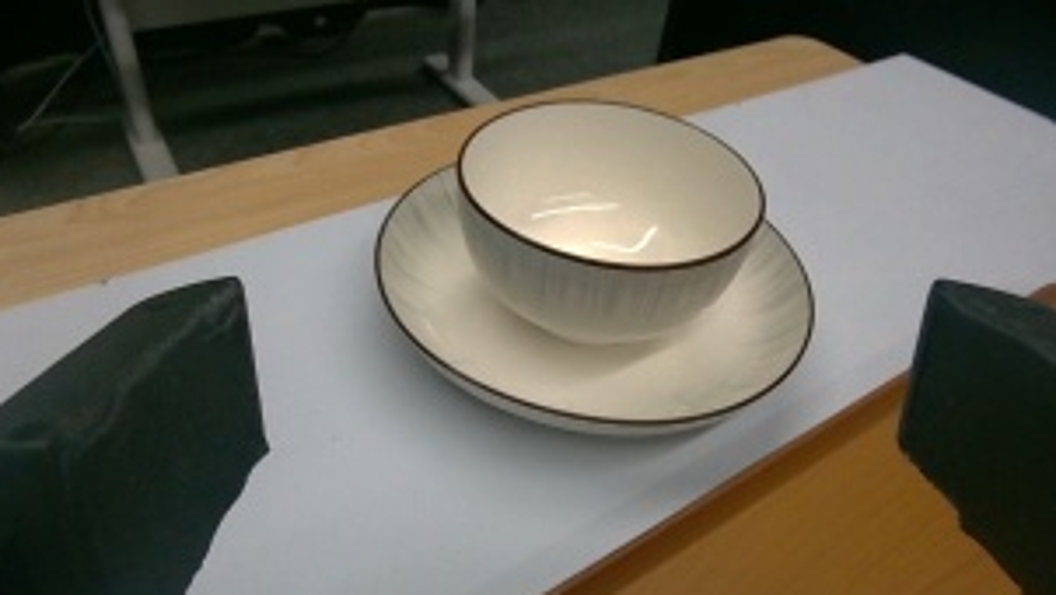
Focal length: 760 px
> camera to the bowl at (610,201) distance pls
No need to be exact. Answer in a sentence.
The bowl at (610,201) has a depth from the camera of 0.35 metres.
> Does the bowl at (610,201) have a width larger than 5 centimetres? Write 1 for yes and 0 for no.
1
